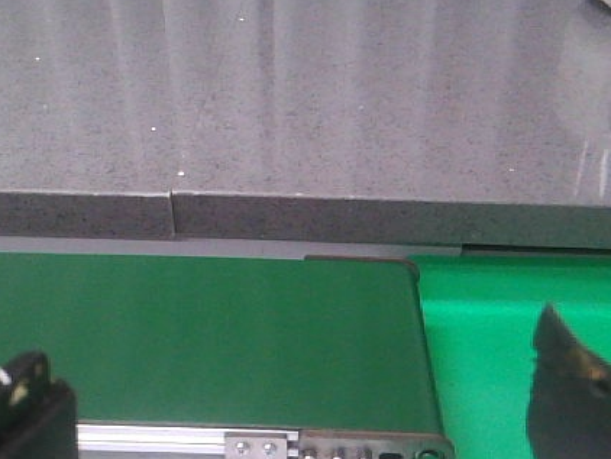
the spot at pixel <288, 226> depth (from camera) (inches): 21
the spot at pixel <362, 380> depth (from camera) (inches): 16
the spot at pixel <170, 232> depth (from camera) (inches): 22
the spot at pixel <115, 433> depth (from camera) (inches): 15
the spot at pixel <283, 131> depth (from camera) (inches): 25
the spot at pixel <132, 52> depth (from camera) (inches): 31
